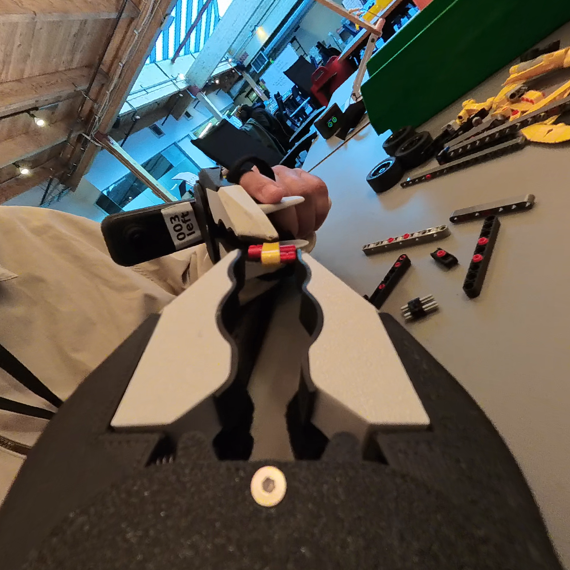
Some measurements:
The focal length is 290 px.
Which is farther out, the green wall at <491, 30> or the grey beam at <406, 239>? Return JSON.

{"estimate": "green wall"}

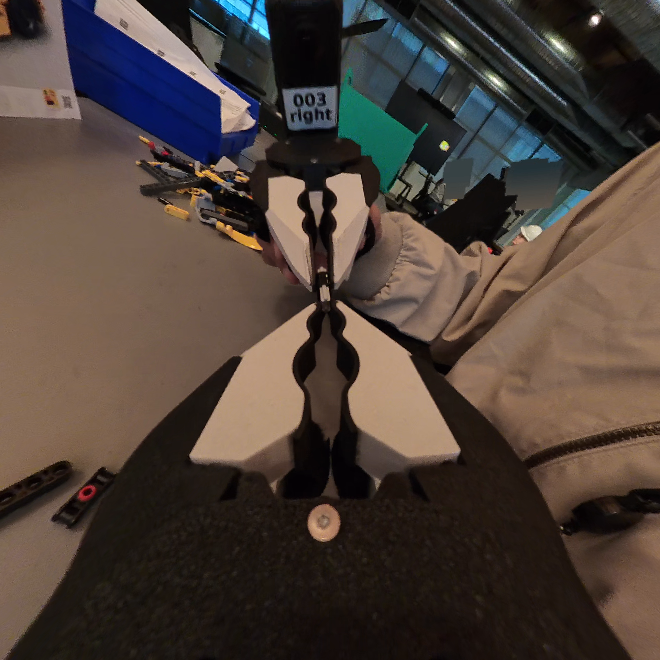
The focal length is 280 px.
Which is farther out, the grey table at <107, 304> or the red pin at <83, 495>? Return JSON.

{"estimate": "grey table"}

